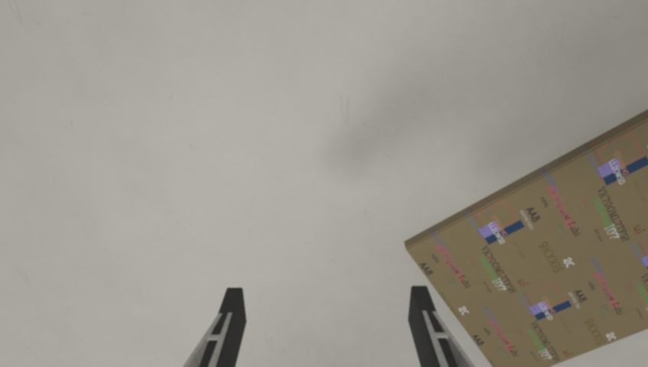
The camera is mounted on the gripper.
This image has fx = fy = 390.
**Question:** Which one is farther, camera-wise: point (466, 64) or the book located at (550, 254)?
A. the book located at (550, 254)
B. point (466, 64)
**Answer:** A.

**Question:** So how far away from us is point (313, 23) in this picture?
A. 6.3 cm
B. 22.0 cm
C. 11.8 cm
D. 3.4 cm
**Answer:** B.

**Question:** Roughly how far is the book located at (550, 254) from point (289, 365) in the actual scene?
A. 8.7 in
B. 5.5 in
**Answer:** A.

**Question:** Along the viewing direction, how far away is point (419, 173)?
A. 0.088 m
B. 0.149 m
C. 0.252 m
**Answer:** C.

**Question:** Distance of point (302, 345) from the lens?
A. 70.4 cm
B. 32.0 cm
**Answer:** B.

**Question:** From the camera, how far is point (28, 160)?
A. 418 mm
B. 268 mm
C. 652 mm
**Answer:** B.

